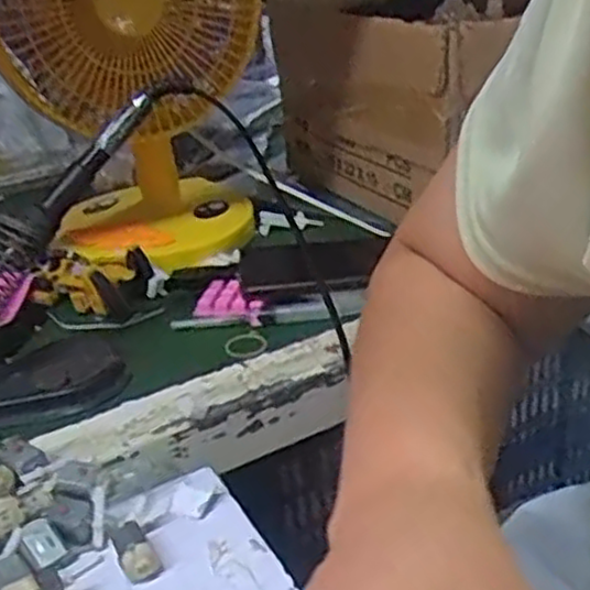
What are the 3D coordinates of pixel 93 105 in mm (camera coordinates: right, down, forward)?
(-161, -151, 663)

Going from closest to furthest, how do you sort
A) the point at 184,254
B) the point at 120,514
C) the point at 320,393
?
the point at 120,514 < the point at 320,393 < the point at 184,254

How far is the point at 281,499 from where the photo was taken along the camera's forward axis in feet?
3.232

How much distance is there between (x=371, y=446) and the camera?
28.4cm

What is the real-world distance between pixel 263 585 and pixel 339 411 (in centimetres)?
17.5

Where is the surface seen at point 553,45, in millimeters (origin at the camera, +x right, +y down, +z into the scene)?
(84, -81, 266)

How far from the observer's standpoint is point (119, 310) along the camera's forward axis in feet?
2.120

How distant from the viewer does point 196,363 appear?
1.841ft

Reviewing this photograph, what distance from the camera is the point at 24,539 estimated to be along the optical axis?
0.406m

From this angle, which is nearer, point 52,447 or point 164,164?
point 52,447

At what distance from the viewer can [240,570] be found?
0.402 meters

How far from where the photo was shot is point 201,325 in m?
0.621

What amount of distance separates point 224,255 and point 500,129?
426 millimetres

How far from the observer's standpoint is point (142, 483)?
46.1 cm

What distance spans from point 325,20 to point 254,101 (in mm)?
128

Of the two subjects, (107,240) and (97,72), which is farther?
(107,240)

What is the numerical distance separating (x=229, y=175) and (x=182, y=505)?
509mm

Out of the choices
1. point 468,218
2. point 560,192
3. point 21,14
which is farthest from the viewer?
point 21,14

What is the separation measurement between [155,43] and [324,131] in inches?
10.19

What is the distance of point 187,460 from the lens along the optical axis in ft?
1.633

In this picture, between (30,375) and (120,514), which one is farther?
(30,375)

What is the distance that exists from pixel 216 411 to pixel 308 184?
415 millimetres

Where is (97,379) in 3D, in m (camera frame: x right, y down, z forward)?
(-0.130, 0.056, 0.546)
